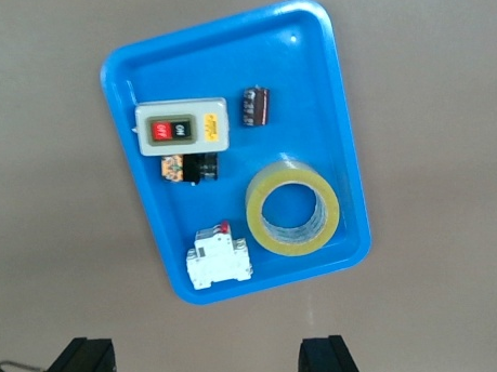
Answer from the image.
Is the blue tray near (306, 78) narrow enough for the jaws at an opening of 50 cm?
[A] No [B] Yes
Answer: B
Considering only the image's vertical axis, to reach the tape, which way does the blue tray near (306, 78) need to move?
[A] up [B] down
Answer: B
